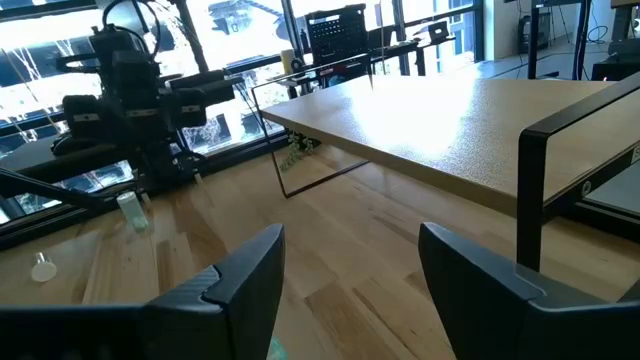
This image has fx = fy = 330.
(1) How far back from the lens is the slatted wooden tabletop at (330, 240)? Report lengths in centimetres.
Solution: 40.1 centimetres
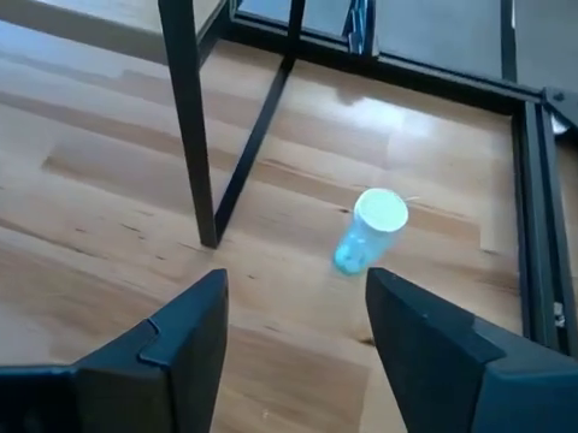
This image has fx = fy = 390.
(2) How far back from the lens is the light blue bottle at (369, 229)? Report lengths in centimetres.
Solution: 20.0 centimetres
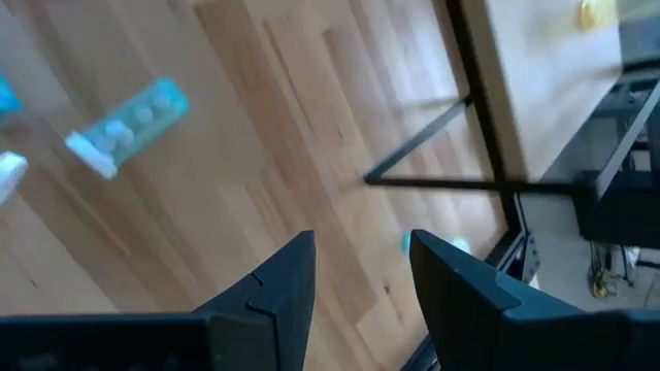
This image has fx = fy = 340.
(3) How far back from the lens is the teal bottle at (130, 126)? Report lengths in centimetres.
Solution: 19.3 centimetres
